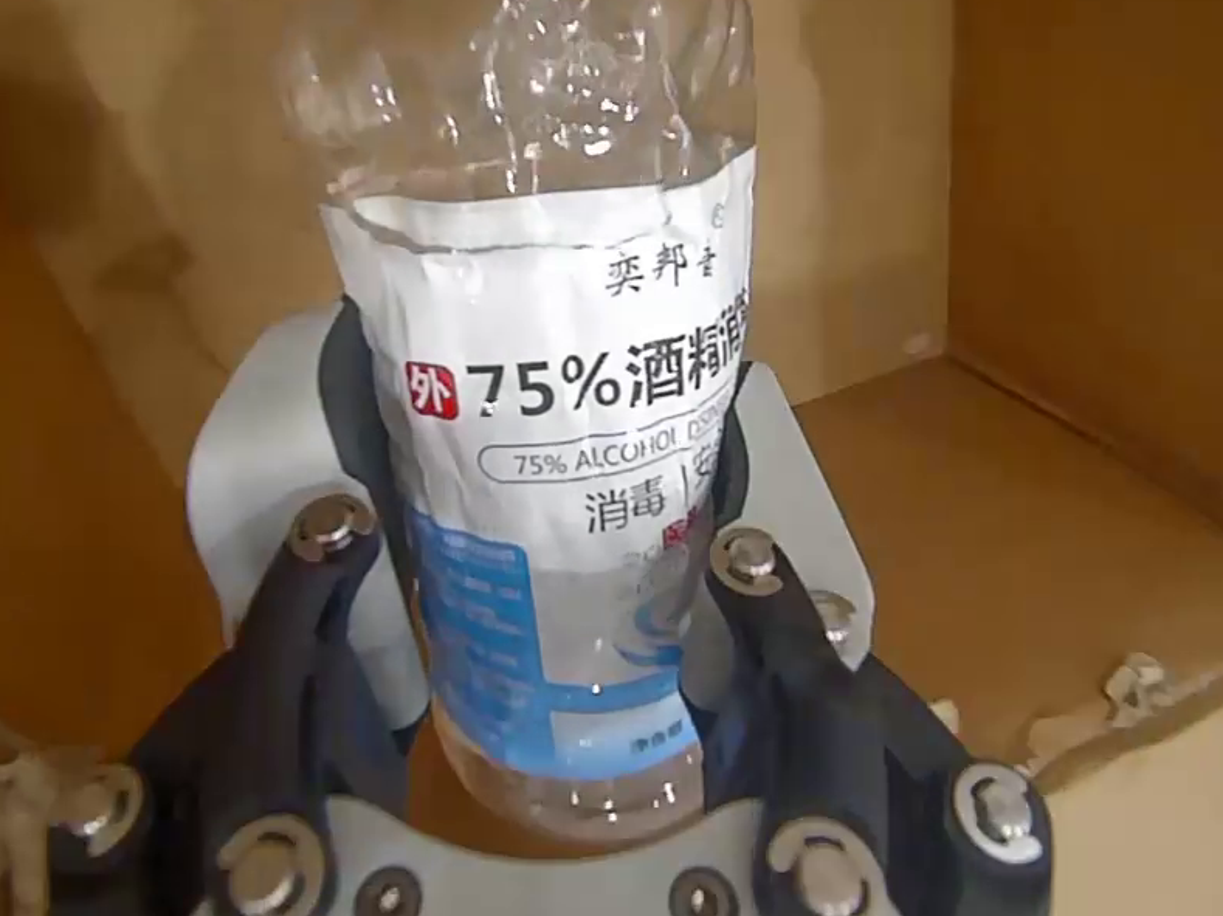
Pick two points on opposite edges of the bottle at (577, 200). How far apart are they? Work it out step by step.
Actual span ≈ 5.5 cm
Edge pixels: (324, 200), (754, 200)
Span in pixels = 754 - 324 = 430 px
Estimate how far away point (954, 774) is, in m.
0.071
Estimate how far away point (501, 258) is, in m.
0.086
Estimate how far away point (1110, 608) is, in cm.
18.6
